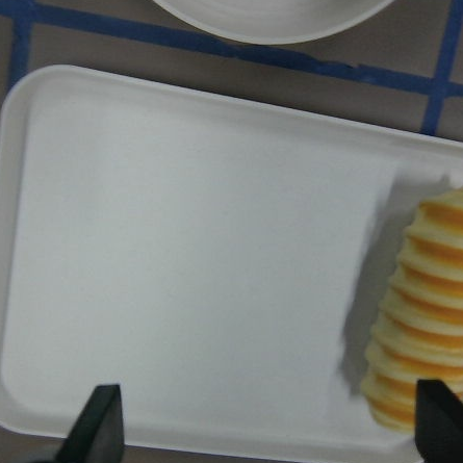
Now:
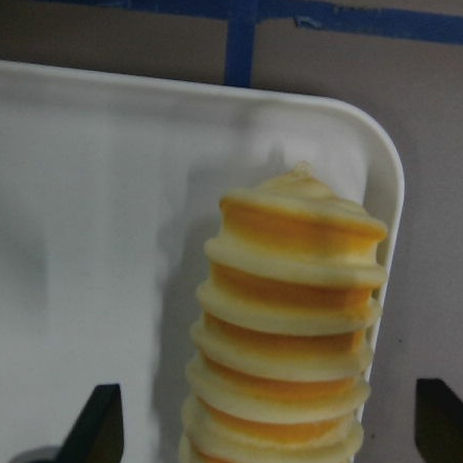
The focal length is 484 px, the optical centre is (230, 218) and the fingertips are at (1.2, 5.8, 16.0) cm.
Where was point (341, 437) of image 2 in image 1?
out of view
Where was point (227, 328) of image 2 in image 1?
[424, 277]
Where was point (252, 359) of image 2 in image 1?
[440, 296]
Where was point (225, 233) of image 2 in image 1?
[425, 222]
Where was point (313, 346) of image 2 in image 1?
out of view
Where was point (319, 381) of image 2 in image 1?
out of view
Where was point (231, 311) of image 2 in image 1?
[432, 268]
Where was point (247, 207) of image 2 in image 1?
[444, 208]
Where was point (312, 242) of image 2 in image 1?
out of view
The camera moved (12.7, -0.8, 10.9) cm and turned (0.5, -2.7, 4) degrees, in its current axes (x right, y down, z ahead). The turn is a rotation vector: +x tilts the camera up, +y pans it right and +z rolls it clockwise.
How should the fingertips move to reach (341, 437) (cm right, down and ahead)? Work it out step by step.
Same point in image 1: out of view, so can't triangulate
Estimated depth: about 16.3 cm
Right of the camera = (x - centre x) * depth / focal length = (341 - 230) * 16.3 / 484 = 3.7 cm
Down from the camera = (y - centre y) * depth / focal length = (437 - 218) * 16.3 / 484 = 7.4 cm
From the fingertips = (right, down, depth) - fingertips = (3.7, 7.4, 16.3) - (1.2, 5.8, 16.0) = (2.5, 1.6, 0.3) cm
Between the fingers? maybe
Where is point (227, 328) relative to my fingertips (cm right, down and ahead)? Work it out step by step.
Same point in image 1: (424, 277)
Lens distortion: small
Corrected for the turn = (424, 277) rotated by (-0.5, 2.7, -4) degrees = (455, 268)
Disparity in x = 455 - 227 = 228 px
Pixels from centre = 455 - 230 = 225 px
Depth = (focal length * move right - pixels from centre * move ahead) / disparity = (484 * 12.7 - 225 * 10.9) / 228 = (6146.8 - 2452.5) / 228 = 3694.3 / 228 = 16.2 cm
Right of the camera = (x - centre x) * depth / focal length = (227 - 230) * 16.2 / 484 = -0.1 cm
Down from the camera = (y - centre y) * depth / focal length = (328 - 218) * 16.2 / 484 = 3.7 cm
From the fingertips = (right, down, depth) - fingertips = (-0.1, 3.7, 16.2) - (1.2, 5.8, 16.0) = (-1.3, -2.1, 0.2) cm
Between the fingers? no
